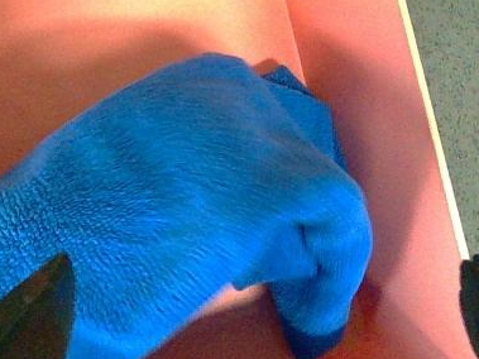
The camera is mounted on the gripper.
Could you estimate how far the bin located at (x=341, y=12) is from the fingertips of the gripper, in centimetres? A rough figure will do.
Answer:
about 21 cm
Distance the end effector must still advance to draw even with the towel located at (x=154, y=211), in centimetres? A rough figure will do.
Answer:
about 7 cm
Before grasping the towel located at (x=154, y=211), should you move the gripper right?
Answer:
no
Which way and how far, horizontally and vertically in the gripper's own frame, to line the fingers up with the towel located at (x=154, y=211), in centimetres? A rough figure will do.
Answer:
left by 3 cm, down by 3 cm
